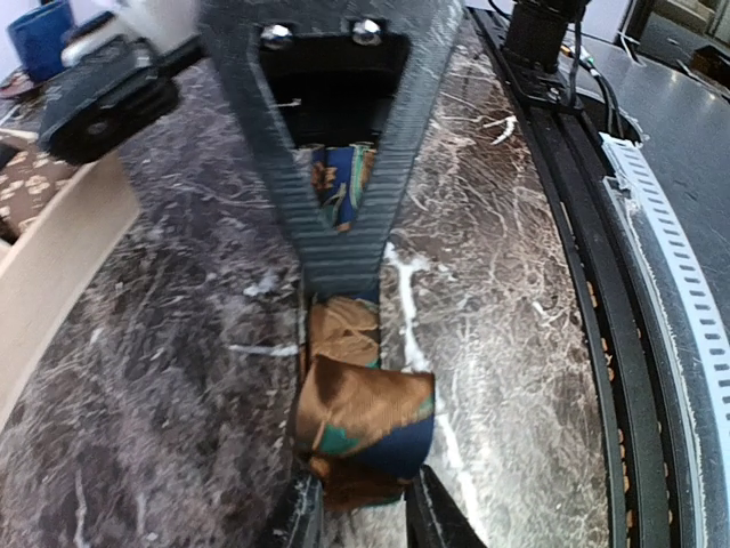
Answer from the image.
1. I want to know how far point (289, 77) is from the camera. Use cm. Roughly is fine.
Looks like 10 centimeters.
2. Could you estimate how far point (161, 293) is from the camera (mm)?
It's 187 millimeters away.
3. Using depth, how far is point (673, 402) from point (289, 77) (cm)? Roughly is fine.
That's roughly 24 centimeters.
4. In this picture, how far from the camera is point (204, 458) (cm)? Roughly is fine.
Somewhere near 14 centimeters.
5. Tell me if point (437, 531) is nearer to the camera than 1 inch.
nope
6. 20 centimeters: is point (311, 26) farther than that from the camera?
nope
